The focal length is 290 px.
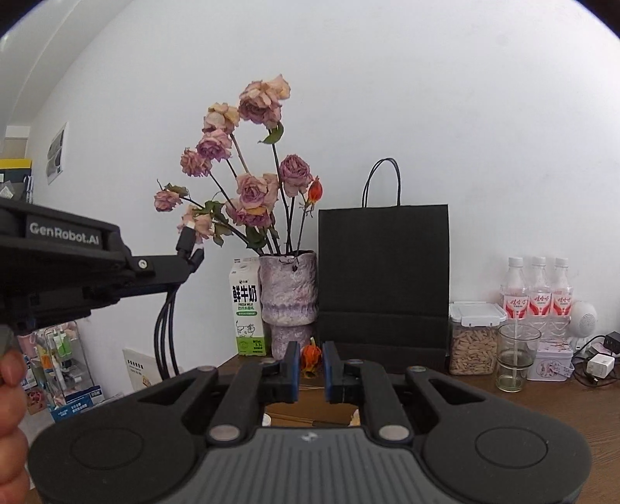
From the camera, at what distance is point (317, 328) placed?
25.28 inches

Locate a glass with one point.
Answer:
(517, 359)

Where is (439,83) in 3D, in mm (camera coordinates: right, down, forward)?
(293, -446, 496)

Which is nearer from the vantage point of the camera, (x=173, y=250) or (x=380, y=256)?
(x=380, y=256)

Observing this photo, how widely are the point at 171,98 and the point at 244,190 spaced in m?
0.67

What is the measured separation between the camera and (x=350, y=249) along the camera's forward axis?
1.781 ft

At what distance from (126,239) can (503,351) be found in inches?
47.86

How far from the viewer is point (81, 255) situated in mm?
81

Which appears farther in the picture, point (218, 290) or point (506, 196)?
point (218, 290)

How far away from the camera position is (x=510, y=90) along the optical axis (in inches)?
16.99

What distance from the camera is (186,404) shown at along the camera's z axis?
0.07 m

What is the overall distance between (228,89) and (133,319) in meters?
0.93

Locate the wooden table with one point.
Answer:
(562, 403)

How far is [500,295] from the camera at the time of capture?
534mm

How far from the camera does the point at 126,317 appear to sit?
1038 mm

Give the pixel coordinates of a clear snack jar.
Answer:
(475,337)

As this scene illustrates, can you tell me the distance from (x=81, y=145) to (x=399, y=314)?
1659 mm

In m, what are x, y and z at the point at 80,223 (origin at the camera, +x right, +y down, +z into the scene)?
(-0.088, -0.022, 0.082)

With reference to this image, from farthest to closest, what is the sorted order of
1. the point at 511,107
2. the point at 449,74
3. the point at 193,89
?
the point at 193,89 → the point at 449,74 → the point at 511,107

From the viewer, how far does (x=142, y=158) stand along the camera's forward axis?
2.789 ft
